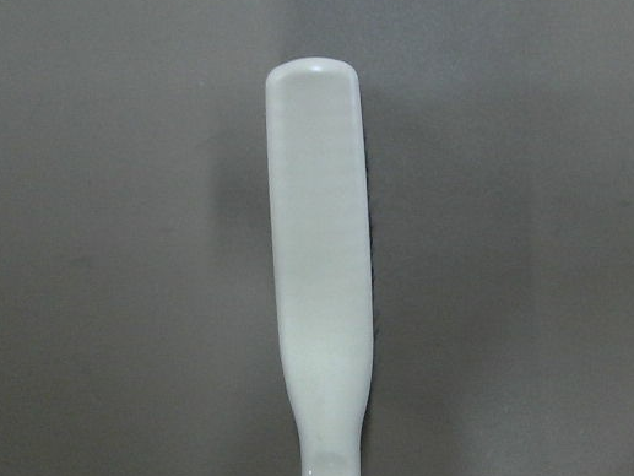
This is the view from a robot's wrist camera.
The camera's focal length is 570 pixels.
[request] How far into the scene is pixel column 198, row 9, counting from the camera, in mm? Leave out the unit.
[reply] 286
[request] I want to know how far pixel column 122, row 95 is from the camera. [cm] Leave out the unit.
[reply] 29
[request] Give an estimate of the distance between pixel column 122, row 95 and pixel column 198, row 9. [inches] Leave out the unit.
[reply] 2
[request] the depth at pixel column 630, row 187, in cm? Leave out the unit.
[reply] 26
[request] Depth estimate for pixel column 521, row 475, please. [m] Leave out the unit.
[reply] 0.27
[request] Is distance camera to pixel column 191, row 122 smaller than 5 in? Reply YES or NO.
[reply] NO
